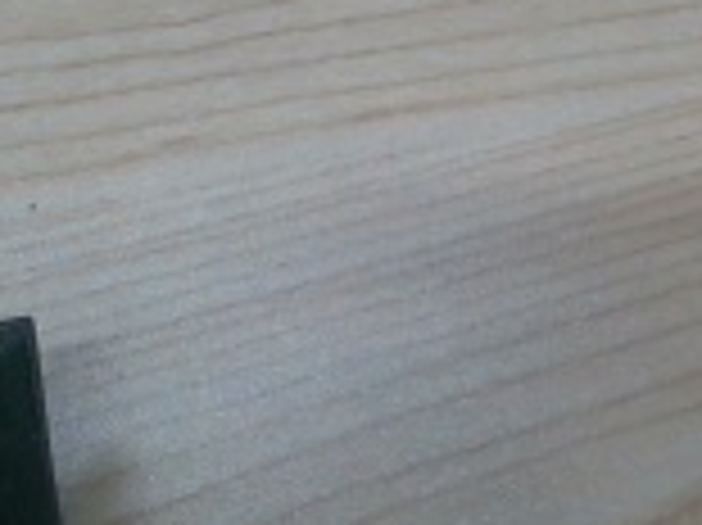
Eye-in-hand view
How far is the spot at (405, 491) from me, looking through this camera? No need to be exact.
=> ~0.10 metres
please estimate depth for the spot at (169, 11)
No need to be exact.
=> ~0.13 metres
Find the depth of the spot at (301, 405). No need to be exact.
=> ~0.10 metres
